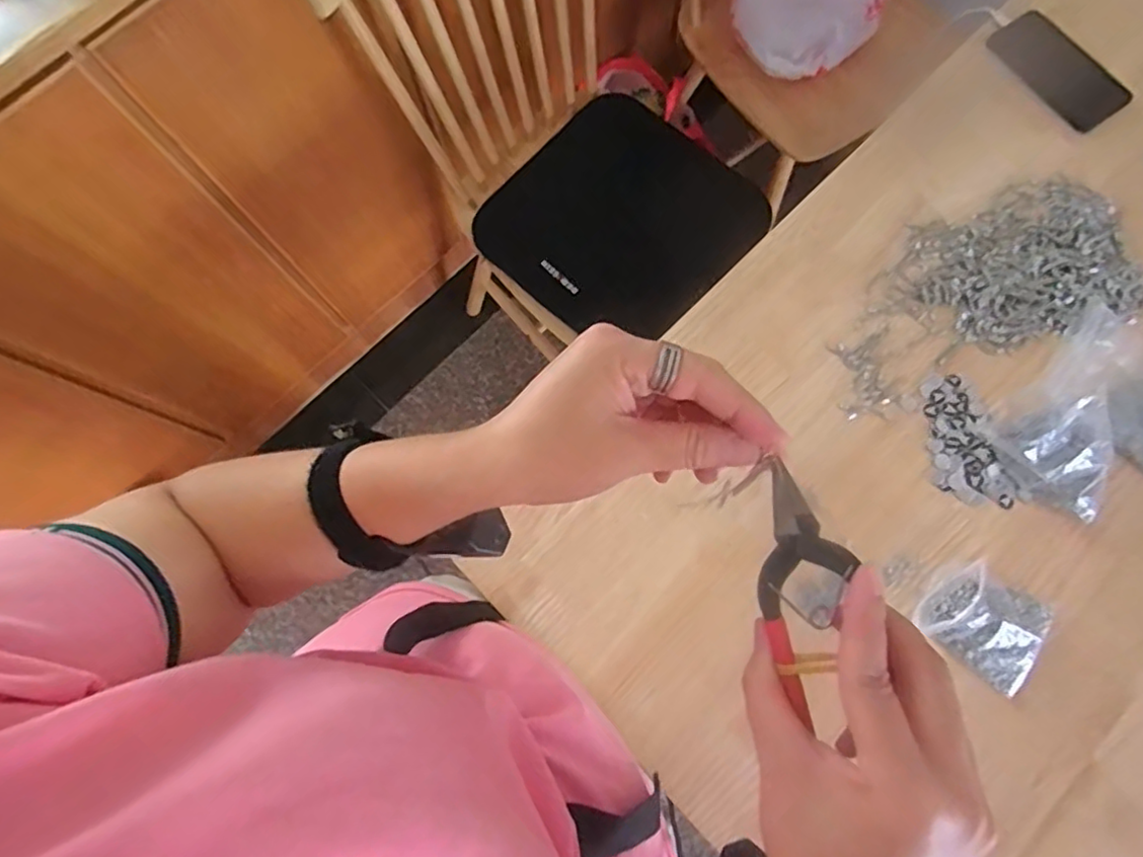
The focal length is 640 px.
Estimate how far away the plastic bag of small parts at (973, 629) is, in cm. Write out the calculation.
Edge pixels: (926, 589), (1035, 663)
True span parallel to the image plane ~ 11.5 cm
Apparent span = sqrt((1035 - 926)**2 + (663 - 589)**2) = 132 px
Depth = focal length * true span / apparent span = 640 * 11.5 / 132 = 55.8 cm
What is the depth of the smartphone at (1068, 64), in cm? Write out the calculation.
Edge pixels: (1007, 24), (1110, 117)
True span parallel to the image plane ~ 15.3 cm
Apparent span = sqrt((1110 - 1007)**2 + (117 - 24)**2) = 139 px
Depth = focal length * true span / apparent span = 640 * 15.3 / 139 = 70.4 cm
